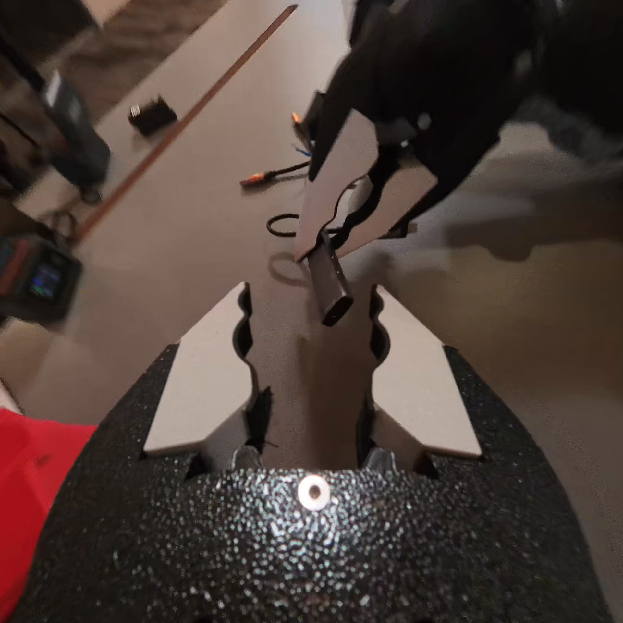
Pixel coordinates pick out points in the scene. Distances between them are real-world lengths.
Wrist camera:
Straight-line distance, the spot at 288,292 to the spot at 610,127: 22cm.
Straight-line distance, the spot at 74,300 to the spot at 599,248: 49cm.
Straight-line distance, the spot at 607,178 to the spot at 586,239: 7cm.
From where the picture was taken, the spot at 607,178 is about 22cm away.
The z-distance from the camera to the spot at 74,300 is 29cm.
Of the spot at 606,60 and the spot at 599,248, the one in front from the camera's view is the spot at 606,60.
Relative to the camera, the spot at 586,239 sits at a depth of 20cm.
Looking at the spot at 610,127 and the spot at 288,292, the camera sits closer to the spot at 610,127.
